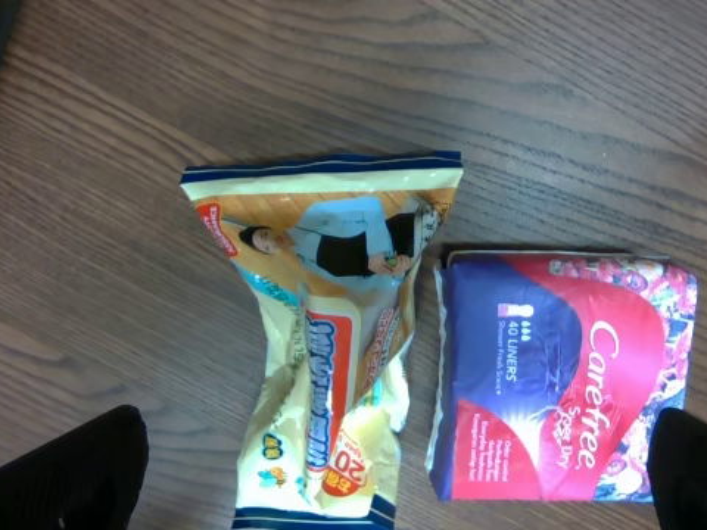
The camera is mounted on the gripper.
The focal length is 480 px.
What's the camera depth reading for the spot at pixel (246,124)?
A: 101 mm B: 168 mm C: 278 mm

C

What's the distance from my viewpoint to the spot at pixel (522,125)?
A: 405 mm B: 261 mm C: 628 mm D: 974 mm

B

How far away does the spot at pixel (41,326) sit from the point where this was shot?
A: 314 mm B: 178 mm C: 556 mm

A

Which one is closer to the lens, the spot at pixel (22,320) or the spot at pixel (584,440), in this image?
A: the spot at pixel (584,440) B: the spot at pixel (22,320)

A

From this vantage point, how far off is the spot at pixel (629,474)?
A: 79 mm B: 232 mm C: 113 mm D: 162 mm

B

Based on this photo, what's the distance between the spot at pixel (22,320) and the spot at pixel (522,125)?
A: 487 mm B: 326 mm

B

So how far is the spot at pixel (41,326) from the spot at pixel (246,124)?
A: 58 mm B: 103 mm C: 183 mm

C

